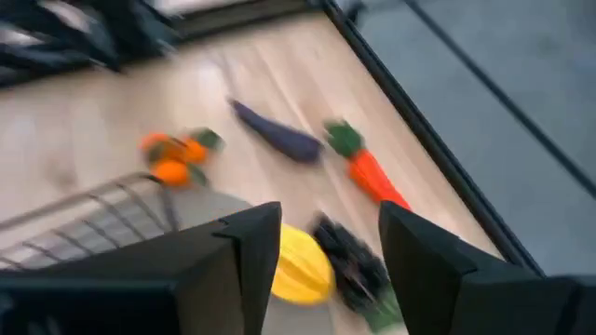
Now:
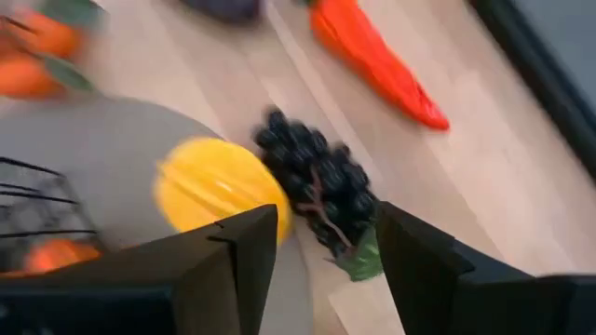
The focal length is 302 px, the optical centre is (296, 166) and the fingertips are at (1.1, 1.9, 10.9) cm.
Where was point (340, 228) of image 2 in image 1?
[367, 289]
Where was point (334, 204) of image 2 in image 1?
[364, 276]
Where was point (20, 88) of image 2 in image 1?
[171, 179]
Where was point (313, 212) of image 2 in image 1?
[348, 280]
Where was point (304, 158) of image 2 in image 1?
[344, 245]
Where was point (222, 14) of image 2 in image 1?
[294, 154]
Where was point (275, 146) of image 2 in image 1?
[324, 236]
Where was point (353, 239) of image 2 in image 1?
[376, 296]
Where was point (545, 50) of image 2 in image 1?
[481, 197]
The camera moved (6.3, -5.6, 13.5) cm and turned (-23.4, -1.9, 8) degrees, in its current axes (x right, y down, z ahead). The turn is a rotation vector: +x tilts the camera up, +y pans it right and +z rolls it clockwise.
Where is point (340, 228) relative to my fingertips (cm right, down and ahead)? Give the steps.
Match in image 1: (367, 289)
Lens distortion: small
Without the rotation = (367, 289) rotated by (23.4, 1.9, -8) degrees = (380, 149)
Parallax in y = 149 - 228 = -79 px
Pixels from centre = 149 - 166 = -17 px
Depth = (focal length * move down - pixels from centre * move ahead) / parallax = (302 * (-5.6) - (-17) * 13.5) / (-79) = (-1691.2 - (-229.5)) / (-79) = -1461.7 / (-79) = 18.5 cm
Right of the camera = (x - centre x) * depth / focal length = (340 - 296) * 18.5 / 302 = 2.7 cm
Down from the camera = (y - centre y) * depth / focal length = (228 - 166) * 18.5 / 302 = 3.8 cm
From the fingertips = (right, down, depth) - fingertips = (2.7, 3.8, 18.5) - (1.1, 1.9, 10.9) = (1.6, 1.9, 7.6) cm
Is that point where the fingertips would close? no
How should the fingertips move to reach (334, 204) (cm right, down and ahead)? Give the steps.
Match in image 1: (364, 276)
Lens distortion: small
Without the rotation = (364, 276) rotated by (23.4, 1.9, -8) degrees = (376, 138)
Parallax in y = 138 - 204 = -66 px
Pixels from centre = 138 - 166 = -28 px
Depth = (focal length * move down - pixels from centre * move ahead) / parallax = (302 * (-5.6) - (-28) * 13.5) / (-66) = (-1691.2 - (-378)) / (-66) = -1313.2 / (-66) = 19.9 cm
Right of the camera = (x - centre x) * depth / focal length = (334 - 296) * 19.9 / 302 = 2.5 cm
Down from the camera = (y - centre y) * depth / focal length = (204 - 166) * 19.9 / 302 = 2.5 cm
From the fingertips = (right, down, depth) - fingertips = (2.5, 2.5, 19.9) - (1.1, 1.9, 10.9) = (1.4, 0.6, 9.0) cm
Is that point where the fingertips would close? no
